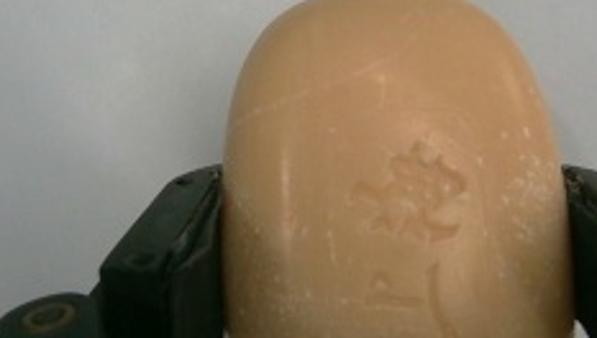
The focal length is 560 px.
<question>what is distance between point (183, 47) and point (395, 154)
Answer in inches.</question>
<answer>3.7 inches.</answer>
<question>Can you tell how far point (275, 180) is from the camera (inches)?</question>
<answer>3.1 inches.</answer>
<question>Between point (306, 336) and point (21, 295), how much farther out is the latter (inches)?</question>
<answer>2.5 inches.</answer>
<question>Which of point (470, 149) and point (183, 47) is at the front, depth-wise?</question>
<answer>Point (470, 149).</answer>
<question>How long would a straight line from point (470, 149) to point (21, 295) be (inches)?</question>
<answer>4.5 inches.</answer>
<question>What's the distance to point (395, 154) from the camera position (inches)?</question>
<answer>3.0 inches.</answer>
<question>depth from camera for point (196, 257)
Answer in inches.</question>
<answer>3.0 inches.</answer>
